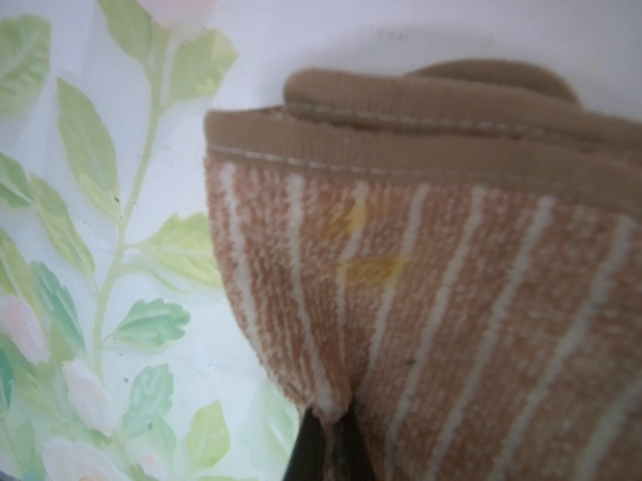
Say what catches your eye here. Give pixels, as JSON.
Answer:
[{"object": "striped cloth", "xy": [470, 292]}]

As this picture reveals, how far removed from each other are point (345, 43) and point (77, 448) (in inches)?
9.75

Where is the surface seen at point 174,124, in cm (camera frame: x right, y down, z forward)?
(-5.3, -3.9, 10.0)

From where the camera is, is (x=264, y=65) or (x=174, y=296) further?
(x=174, y=296)

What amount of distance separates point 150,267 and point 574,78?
6.07 inches

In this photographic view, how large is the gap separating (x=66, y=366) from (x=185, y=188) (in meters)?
0.128

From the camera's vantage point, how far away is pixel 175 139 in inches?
4.00

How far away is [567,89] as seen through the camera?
70mm

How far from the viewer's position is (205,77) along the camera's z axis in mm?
93

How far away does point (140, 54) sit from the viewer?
0.098m

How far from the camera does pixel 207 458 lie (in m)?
0.141

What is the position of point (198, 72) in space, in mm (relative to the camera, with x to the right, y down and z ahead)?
(-41, -53, 93)

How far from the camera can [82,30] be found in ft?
0.332

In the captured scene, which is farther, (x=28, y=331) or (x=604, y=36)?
(x=28, y=331)

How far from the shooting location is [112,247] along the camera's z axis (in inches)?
4.78

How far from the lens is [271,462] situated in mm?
129

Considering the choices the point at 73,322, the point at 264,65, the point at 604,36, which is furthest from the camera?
the point at 73,322

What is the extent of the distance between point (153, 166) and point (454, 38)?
0.354 ft
